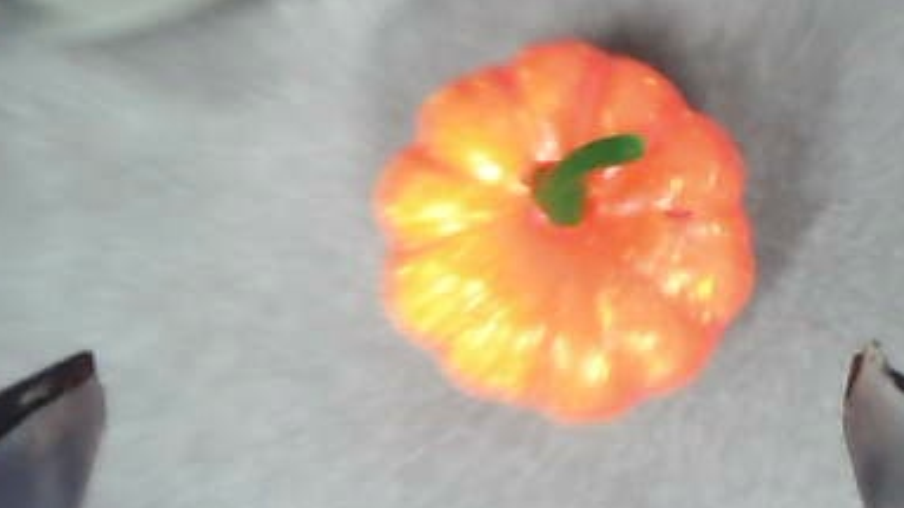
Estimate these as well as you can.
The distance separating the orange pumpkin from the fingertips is 8.1 cm.
